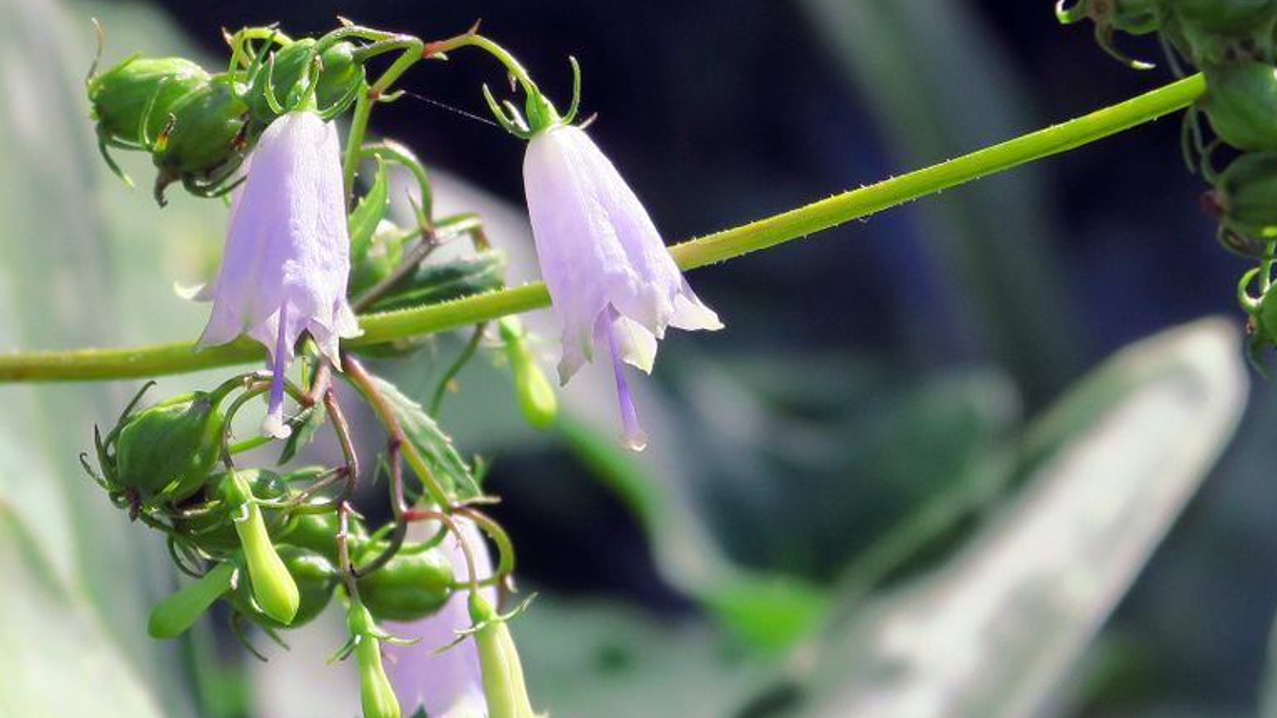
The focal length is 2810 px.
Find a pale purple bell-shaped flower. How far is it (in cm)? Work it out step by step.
Pixel: (286, 251)
Edges: (266, 431), (302, 111)
Apparent span = √((302 − 266)² + (431 − 111)²) = 322 px
Physical span ≈ 1.7 cm
Distance from the camera = focal length × physical span / apparent span = 2810 × 1.7 / 322 = 14.8 cm
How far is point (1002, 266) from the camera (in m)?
0.363
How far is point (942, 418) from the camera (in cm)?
30.6
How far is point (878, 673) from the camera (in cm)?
22.5
